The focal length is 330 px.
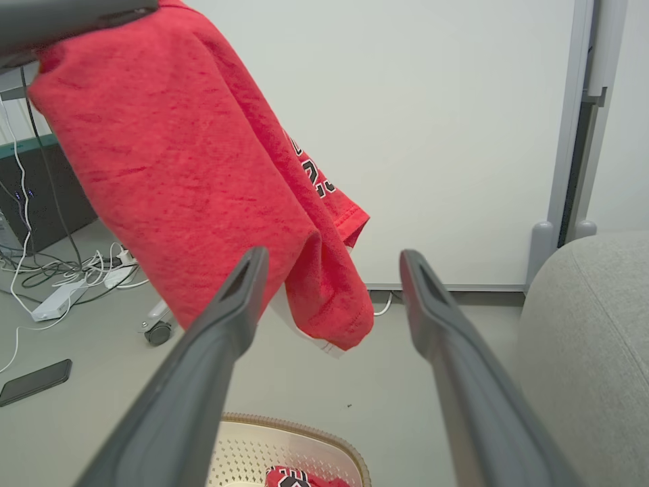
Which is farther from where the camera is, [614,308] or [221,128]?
[614,308]

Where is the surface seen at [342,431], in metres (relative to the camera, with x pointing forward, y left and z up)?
(0.592, -0.032, -0.341)

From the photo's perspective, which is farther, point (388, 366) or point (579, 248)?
point (388, 366)

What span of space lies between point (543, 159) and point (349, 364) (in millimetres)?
579

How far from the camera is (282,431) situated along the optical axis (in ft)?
1.491

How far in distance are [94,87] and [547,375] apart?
1.553 feet

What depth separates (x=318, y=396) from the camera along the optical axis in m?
0.667

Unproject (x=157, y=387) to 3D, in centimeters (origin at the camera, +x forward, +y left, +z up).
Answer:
(6.3, 3.2, -2.7)

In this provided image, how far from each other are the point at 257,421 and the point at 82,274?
122.9 cm

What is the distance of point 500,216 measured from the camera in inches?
26.97

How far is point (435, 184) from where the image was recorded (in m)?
0.686

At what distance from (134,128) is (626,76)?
74.2 cm

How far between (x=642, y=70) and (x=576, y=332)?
0.503m

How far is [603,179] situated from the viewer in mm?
602

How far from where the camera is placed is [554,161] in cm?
61.0

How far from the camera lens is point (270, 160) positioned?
15.2 cm

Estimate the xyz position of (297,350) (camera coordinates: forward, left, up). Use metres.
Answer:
(0.789, 0.066, -0.256)

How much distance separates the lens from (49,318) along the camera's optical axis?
3.551ft

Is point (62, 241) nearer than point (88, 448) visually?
No

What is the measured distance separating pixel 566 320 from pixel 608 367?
0.274ft

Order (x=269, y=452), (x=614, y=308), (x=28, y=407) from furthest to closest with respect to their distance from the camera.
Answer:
(x=28, y=407) > (x=269, y=452) > (x=614, y=308)

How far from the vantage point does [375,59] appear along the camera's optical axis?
603 mm

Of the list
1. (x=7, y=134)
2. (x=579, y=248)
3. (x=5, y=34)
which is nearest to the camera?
(x=5, y=34)
